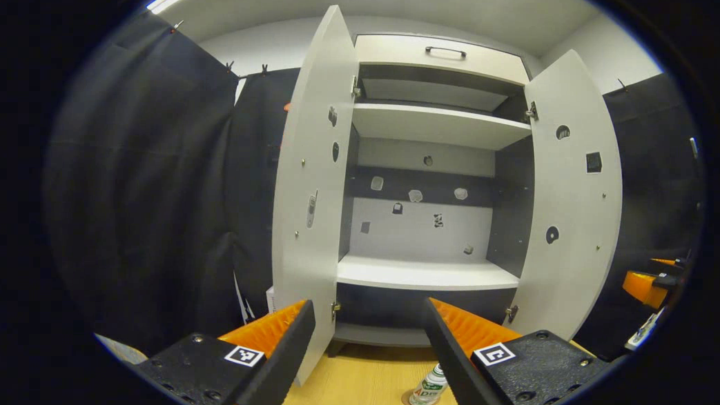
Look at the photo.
Q1. Distance of the surface at (404, 166) from the lens? Measure in centimeters.
A1. 73.7 cm

Q2. What's the depth to the surface at (523, 311)? Measure in centimeters.
A2. 34.5 cm

Q3. Which sits closer to the camera, the surface at (518, 230) or the surface at (265, 308), in this frame?
A3. the surface at (518, 230)

Q4. Say which is nearer to the lens: the surface at (340, 343) or the surface at (306, 46).
A4. the surface at (340, 343)

Q5. distance camera the surface at (464, 285)
Measure in centimeters.
A5. 43.5 cm

